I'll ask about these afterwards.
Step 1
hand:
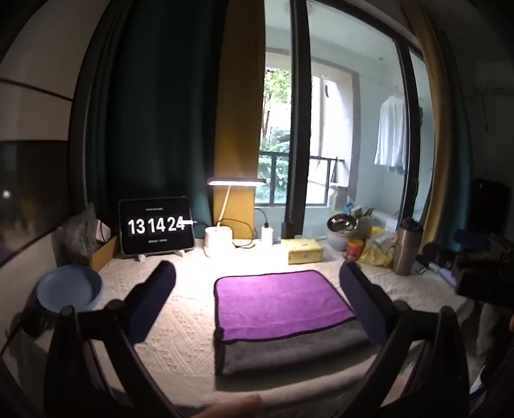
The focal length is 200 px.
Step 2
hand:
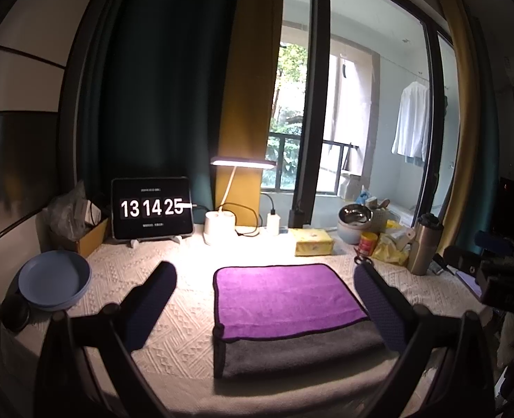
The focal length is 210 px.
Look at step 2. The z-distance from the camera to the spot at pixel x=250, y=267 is 0.517 m.
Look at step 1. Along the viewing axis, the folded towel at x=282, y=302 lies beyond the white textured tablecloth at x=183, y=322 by 0.083 m.
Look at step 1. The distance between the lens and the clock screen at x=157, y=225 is 0.581 m.
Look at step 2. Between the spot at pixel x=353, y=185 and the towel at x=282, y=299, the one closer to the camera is the towel at x=282, y=299.
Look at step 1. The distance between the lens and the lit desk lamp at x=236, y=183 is 0.505 m.
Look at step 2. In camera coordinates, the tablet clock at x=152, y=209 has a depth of 0.575 m.
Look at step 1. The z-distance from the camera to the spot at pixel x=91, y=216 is 0.411 m.
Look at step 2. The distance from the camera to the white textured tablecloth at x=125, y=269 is 0.423 m.
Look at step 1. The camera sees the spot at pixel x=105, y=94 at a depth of 0.438 m.
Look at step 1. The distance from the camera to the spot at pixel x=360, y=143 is 2.239 m.
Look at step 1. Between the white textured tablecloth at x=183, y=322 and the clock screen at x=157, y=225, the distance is 0.354 m.
